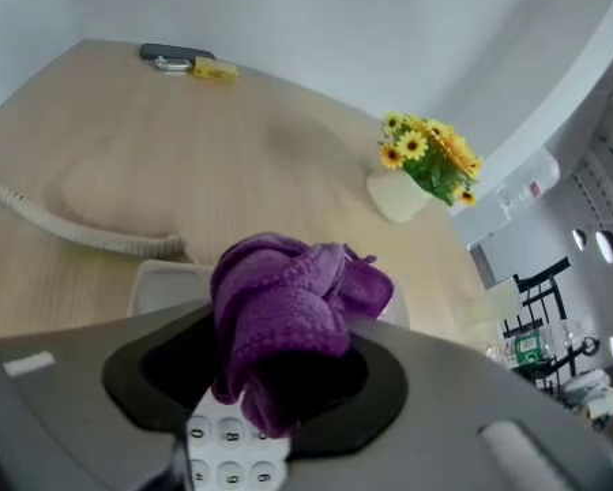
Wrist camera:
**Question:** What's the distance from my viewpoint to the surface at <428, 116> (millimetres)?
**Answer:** ~741 millimetres.

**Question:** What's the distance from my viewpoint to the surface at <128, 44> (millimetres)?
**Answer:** ~209 millimetres.

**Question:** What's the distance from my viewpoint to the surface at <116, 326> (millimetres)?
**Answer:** ~58 millimetres.

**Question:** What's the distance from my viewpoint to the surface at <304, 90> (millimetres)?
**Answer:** ~474 millimetres.

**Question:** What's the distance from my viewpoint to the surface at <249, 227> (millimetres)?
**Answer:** ~207 millimetres.

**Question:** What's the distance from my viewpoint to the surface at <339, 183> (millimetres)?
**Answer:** ~330 millimetres.

